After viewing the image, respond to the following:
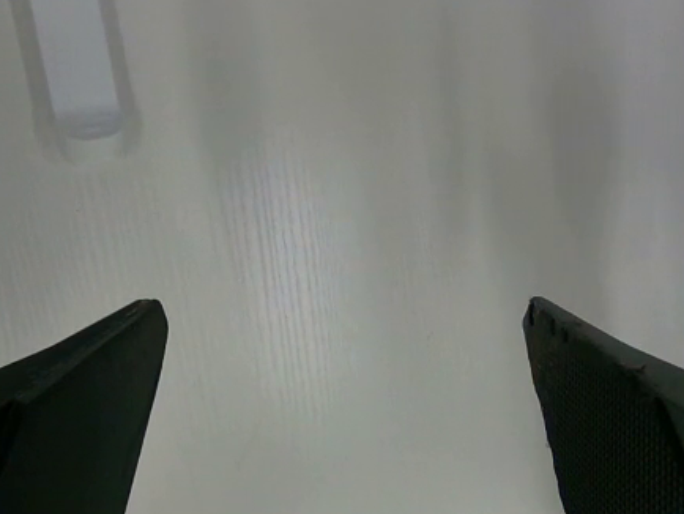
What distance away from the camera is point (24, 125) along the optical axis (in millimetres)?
279

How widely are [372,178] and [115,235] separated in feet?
0.484

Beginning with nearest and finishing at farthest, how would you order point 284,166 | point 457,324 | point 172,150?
1. point 172,150
2. point 284,166
3. point 457,324

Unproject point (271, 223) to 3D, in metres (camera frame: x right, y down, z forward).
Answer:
(-0.039, -0.019, 0.338)

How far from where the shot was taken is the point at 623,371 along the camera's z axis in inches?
3.88

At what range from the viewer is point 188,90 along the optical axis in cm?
31.0

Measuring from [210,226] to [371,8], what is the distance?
15.5 cm

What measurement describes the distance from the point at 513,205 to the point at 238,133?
193mm

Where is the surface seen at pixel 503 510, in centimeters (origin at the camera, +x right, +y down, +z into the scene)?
(11.4, 17.9, 44.1)

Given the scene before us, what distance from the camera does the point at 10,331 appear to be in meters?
0.287

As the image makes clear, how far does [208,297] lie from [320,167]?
95mm

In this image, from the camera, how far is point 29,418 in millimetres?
88

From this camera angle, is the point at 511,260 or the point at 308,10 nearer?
the point at 308,10

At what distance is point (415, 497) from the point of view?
40.4cm

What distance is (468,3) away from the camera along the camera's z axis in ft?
1.242

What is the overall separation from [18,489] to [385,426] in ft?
1.044

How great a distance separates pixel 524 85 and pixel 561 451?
32.6 cm

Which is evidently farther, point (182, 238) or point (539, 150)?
point (539, 150)

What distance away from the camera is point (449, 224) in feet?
1.282

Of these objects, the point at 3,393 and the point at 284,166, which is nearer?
the point at 3,393

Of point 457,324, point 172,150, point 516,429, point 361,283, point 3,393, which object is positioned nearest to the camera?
point 3,393

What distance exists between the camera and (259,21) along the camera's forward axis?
0.322 meters

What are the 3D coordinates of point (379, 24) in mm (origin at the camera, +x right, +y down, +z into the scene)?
(21, -135, 353)
